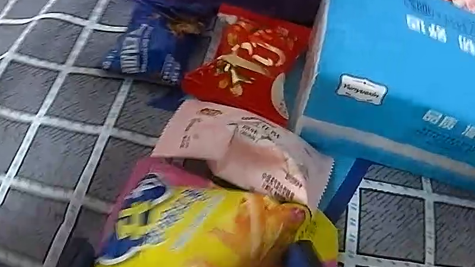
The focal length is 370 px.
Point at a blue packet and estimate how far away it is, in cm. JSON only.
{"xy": [149, 45], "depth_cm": 19.3}
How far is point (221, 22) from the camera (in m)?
0.20
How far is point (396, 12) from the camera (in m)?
0.14
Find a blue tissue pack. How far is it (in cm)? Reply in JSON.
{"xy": [433, 81], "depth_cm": 12.3}
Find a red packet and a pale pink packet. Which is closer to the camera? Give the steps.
Red packet: at (250, 69), depth ≈ 17.5 cm
Pale pink packet: at (244, 152), depth ≈ 14.6 cm
Comparison: 14.6 < 17.5
Closer: pale pink packet
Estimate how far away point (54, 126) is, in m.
0.19
